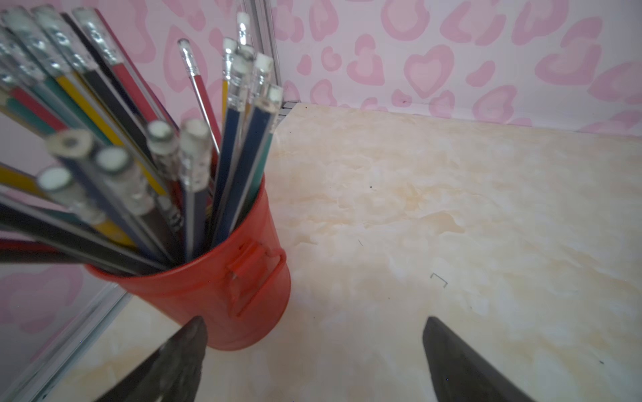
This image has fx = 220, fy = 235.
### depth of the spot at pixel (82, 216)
2.6 inches

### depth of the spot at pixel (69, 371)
6.8 inches

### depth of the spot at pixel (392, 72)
15.5 inches

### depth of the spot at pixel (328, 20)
15.0 inches

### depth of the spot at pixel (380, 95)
16.8 inches

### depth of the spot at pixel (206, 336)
3.8 inches

